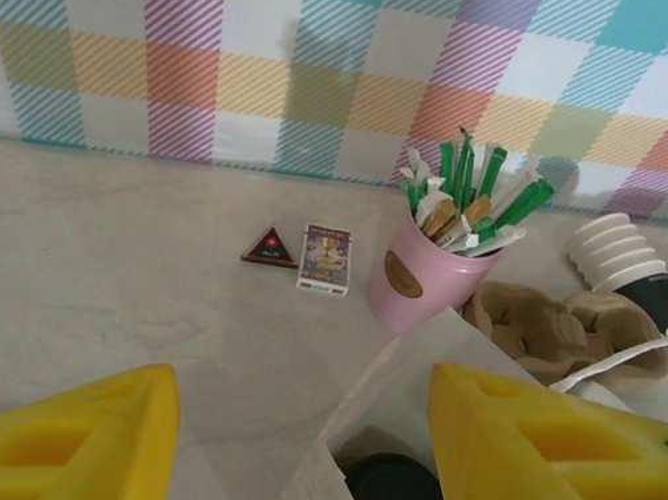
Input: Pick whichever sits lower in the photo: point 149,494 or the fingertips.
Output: Point 149,494
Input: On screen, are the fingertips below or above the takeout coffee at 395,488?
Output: Above
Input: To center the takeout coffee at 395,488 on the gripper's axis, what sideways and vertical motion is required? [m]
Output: 0.063 metres right / 0.252 metres down
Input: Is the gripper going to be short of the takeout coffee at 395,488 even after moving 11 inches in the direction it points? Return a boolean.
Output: False
